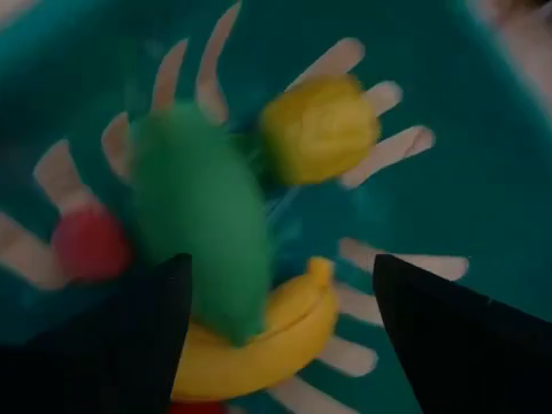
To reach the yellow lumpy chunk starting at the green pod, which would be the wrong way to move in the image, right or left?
Left.

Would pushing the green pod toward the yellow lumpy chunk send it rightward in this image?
Yes.

